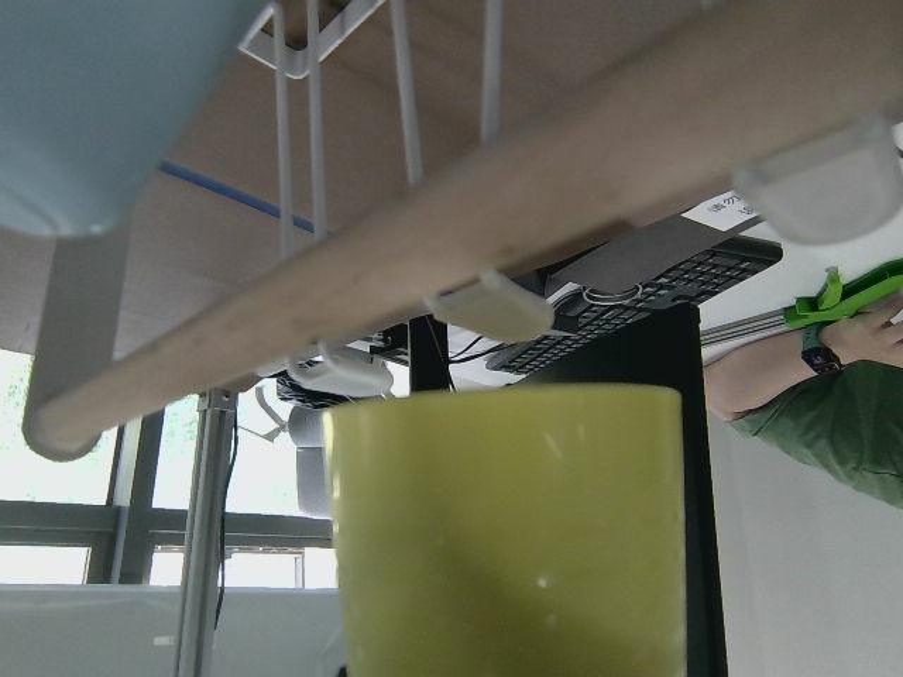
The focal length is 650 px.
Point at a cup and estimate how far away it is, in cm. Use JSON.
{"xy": [510, 522], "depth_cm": 10.7}
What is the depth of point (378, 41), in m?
0.271
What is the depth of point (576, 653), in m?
0.108
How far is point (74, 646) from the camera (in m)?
1.620
